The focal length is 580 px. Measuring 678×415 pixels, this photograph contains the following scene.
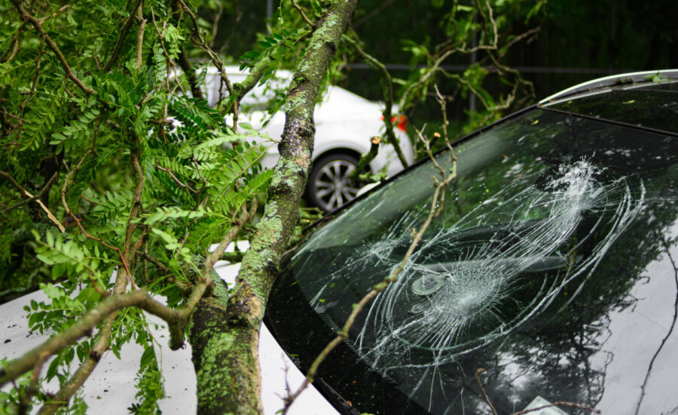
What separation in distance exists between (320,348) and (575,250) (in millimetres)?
671

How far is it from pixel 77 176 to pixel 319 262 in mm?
772

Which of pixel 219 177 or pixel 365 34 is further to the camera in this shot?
pixel 365 34

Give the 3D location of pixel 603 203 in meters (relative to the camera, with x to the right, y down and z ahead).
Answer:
(0.68, -0.01, 1.48)

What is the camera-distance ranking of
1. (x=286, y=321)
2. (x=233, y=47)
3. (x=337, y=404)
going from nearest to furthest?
(x=337, y=404)
(x=286, y=321)
(x=233, y=47)

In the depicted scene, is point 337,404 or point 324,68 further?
point 324,68

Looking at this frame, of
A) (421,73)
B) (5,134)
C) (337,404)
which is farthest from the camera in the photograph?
(421,73)

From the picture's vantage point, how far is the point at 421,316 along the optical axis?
143 centimetres

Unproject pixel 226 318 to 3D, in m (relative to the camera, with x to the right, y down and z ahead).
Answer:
(-0.22, 0.22, 1.12)

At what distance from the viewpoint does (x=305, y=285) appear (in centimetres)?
172

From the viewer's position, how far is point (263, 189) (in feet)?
4.67

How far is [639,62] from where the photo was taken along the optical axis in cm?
1035

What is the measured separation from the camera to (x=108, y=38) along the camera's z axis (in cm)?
194

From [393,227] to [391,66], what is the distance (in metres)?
7.29

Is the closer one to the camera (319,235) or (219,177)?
(219,177)

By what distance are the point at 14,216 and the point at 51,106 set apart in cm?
93

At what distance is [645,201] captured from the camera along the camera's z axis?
141 centimetres

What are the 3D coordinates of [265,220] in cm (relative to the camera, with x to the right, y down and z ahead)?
(-17, 3, 133)

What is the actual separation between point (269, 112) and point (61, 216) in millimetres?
1174

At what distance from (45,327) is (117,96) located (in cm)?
63

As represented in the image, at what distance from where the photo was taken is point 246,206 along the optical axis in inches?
62.9

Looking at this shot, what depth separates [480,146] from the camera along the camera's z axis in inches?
83.3

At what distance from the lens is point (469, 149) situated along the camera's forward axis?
2.14m
